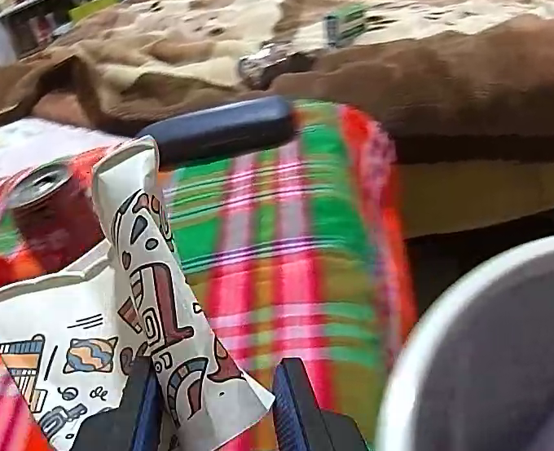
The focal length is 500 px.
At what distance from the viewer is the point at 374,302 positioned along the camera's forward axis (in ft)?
0.89

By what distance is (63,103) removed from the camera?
2.867 ft

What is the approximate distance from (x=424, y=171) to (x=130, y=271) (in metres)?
0.59

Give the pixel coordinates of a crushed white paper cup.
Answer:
[132,314]

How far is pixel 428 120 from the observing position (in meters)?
0.62

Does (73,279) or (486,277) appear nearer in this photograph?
(73,279)

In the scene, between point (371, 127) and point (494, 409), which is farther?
point (371, 127)

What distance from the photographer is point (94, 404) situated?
117mm

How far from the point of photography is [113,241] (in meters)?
0.12

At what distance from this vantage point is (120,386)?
0.404ft

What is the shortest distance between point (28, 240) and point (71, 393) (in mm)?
173

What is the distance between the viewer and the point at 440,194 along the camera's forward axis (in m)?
0.67

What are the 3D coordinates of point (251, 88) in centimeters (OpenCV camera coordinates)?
(-3.7, -21.6, 77.4)

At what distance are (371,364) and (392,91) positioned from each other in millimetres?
473

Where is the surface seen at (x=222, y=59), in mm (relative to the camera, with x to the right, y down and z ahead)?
(-92, -301, 871)

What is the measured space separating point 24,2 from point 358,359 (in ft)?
8.43

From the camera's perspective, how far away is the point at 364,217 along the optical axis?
13.75 inches

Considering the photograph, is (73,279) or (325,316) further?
(325,316)
